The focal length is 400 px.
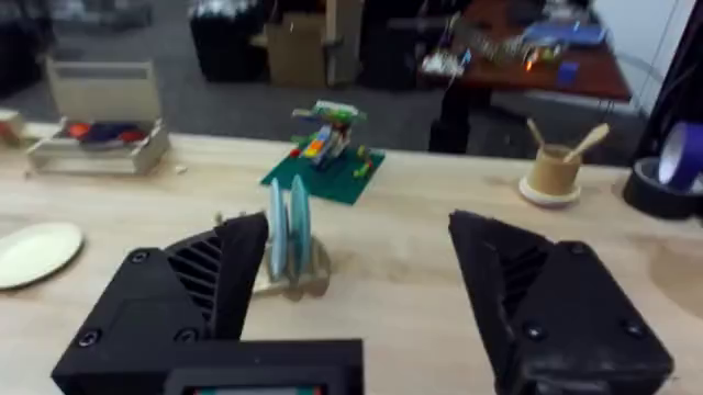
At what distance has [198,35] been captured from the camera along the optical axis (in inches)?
126.65

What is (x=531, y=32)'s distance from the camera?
5.444 feet

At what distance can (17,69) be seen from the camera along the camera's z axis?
3.319 metres

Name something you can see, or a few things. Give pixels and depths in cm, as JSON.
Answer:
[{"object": "rack", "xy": [299, 275], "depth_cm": 45.2}, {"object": "teal plate", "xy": [301, 228], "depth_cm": 40.9}]

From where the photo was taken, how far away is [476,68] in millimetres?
1417

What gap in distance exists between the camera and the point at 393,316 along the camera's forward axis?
1.431ft

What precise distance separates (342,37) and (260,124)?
0.967 metres

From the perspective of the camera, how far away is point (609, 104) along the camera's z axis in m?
2.920

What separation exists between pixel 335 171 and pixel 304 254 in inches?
10.47

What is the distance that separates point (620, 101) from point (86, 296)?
1.408 metres

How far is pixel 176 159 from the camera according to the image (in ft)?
2.317

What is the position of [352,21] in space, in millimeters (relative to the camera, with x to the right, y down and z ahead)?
(-31, -1319, 3100)

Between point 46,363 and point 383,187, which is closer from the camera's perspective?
point 46,363

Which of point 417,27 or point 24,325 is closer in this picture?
point 24,325

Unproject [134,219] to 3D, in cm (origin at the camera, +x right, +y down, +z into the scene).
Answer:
(-31.5, 4.0, 57.1)

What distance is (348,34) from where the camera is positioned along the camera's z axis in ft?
10.302

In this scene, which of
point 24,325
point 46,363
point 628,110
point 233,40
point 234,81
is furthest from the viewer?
point 234,81

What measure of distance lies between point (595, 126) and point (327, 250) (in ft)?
8.885
